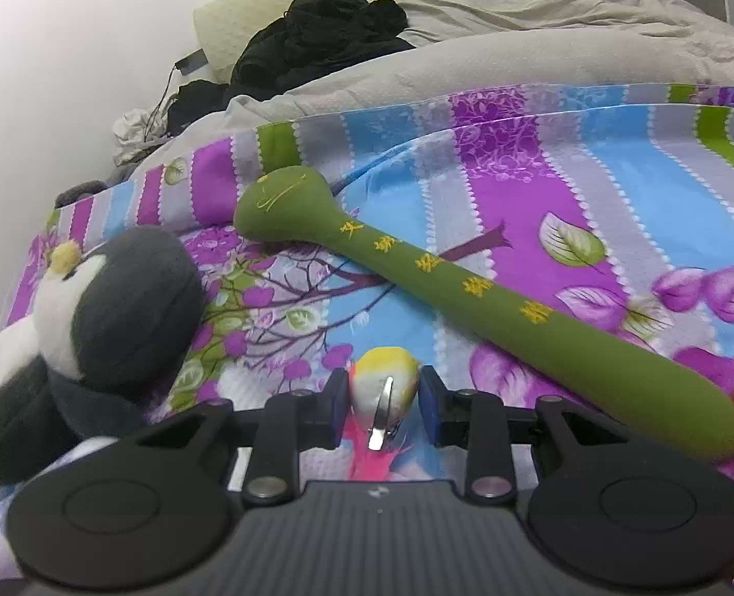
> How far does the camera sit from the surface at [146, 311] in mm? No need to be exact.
225 mm
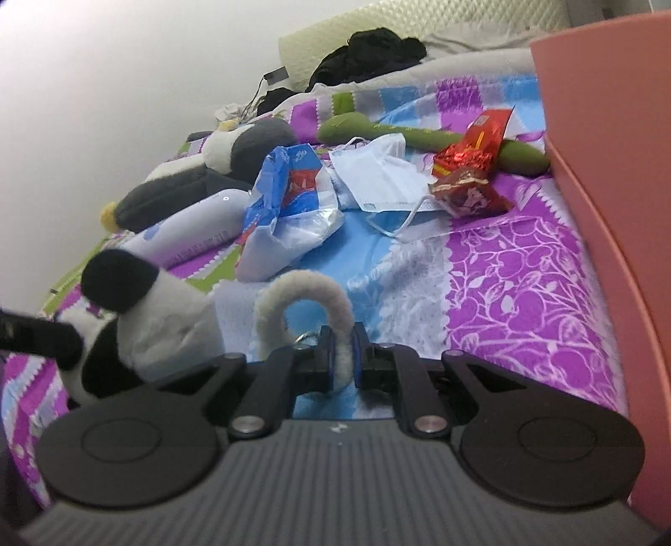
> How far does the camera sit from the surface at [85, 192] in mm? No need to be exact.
967 mm
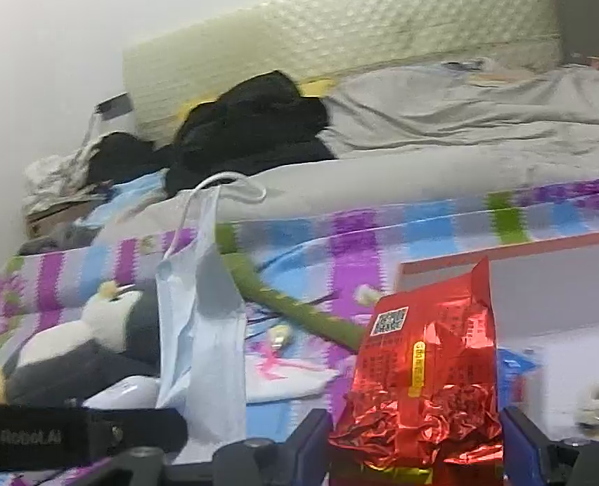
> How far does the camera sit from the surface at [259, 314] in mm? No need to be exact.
746 mm
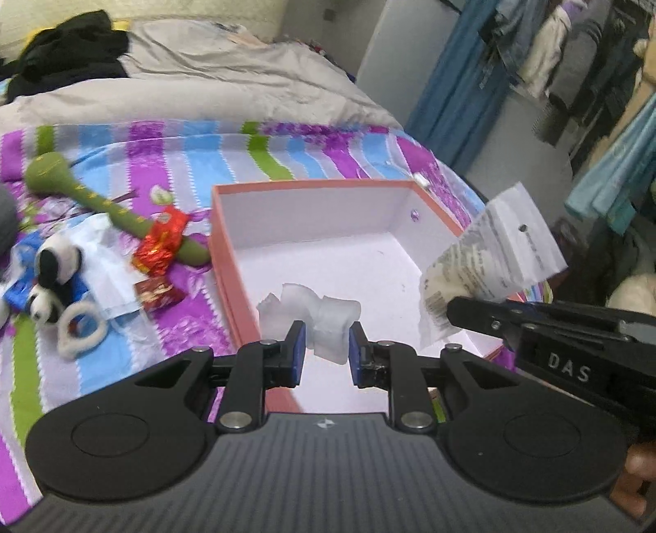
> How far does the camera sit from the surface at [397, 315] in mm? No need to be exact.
440 mm
